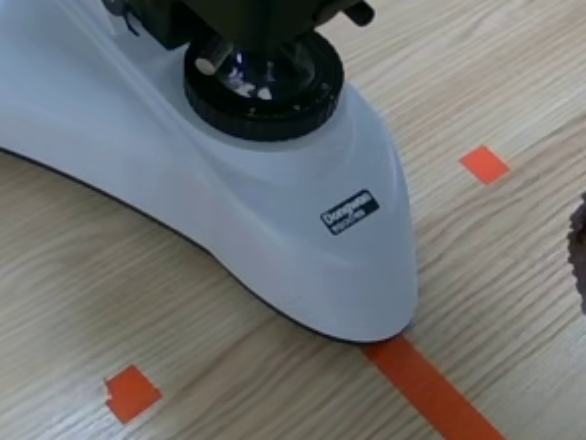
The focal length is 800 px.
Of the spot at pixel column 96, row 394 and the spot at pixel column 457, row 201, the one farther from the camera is the spot at pixel column 457, row 201.
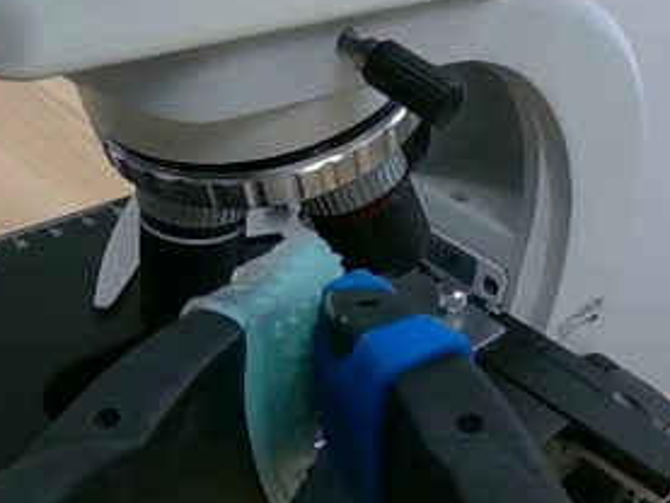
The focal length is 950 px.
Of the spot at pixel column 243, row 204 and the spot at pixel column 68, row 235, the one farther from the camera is the spot at pixel column 68, row 235.
